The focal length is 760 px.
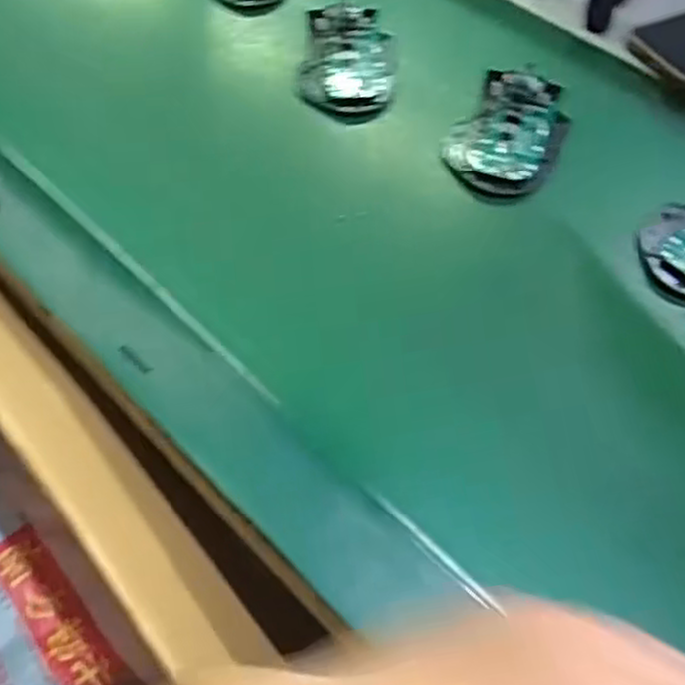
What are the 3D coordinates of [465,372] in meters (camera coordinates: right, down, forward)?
(0.083, 0.021, 0.535)

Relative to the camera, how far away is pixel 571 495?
514 mm

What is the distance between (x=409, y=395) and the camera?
0.544m

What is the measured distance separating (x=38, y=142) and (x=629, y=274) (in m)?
0.413

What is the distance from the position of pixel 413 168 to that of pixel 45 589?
1.211 ft

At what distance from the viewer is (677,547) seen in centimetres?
48.0

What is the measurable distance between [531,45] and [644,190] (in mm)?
160

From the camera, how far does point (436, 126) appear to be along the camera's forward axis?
0.555 meters

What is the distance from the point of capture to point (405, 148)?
54.9cm

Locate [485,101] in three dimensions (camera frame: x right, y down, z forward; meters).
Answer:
(0.100, -0.172, 0.557)

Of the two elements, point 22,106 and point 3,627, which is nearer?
point 3,627

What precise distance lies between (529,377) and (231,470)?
0.228 metres

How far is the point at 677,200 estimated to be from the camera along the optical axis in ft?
1.734

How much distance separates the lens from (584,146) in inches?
21.92

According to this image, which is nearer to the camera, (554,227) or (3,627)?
(3,627)

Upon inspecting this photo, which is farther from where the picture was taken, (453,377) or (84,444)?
(453,377)

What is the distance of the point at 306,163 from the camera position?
55.1cm

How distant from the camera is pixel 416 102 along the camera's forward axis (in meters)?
0.575

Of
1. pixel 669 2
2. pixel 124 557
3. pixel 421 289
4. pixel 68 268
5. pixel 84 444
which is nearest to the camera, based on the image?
pixel 124 557

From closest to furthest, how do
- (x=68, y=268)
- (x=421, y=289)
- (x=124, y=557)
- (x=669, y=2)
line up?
(x=124, y=557), (x=68, y=268), (x=421, y=289), (x=669, y=2)

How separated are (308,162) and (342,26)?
0.124m

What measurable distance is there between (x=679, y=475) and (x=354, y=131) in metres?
0.314

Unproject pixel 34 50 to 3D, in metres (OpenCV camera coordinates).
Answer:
(-0.247, -0.234, 0.591)
